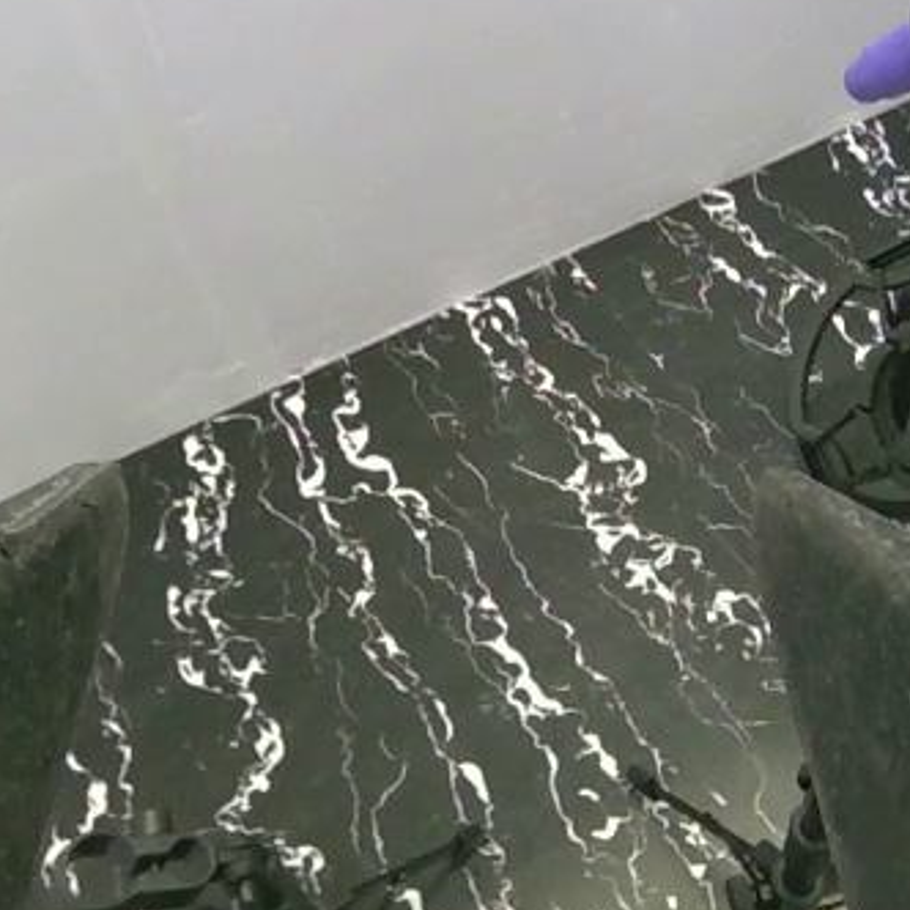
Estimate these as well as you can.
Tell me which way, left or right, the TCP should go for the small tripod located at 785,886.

Right.

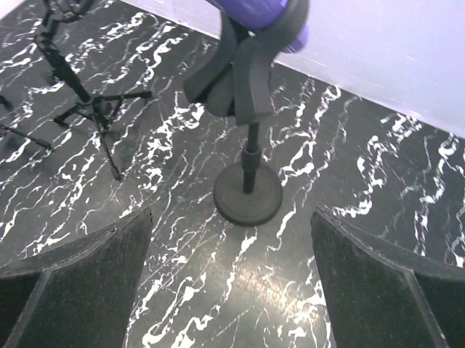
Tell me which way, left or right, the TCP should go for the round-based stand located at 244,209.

Right.

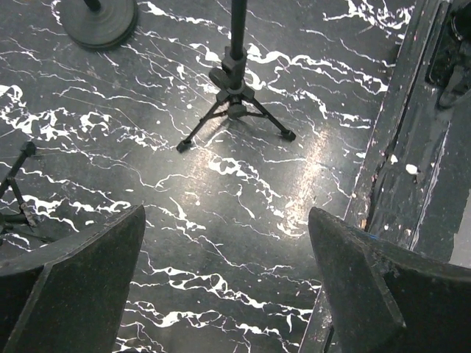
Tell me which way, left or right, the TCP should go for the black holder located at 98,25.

Left.

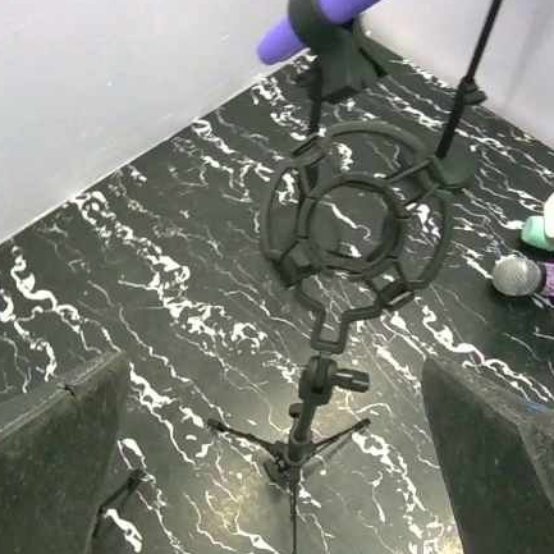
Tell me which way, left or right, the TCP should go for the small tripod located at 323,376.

Right.

